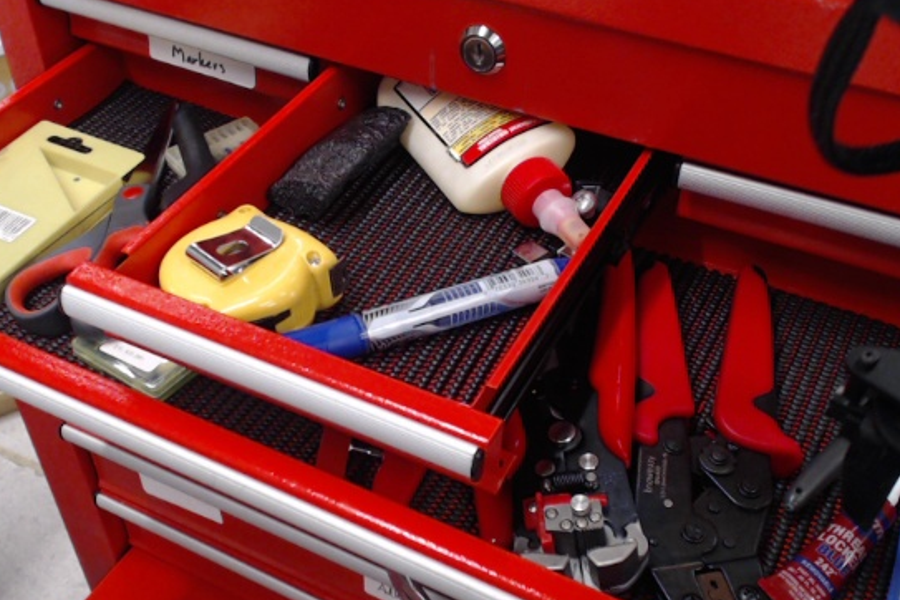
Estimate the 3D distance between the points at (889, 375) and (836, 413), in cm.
2.6
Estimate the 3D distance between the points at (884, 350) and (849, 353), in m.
0.011
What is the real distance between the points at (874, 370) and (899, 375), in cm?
0.7
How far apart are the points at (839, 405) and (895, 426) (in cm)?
1.8
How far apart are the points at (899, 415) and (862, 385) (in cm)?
2.1
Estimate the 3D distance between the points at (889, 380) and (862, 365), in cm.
0.9
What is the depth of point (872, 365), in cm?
30.7
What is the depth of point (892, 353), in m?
0.309
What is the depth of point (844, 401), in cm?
32.1
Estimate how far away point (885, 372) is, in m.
0.305
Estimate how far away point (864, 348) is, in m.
0.311
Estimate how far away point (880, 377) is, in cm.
30.4
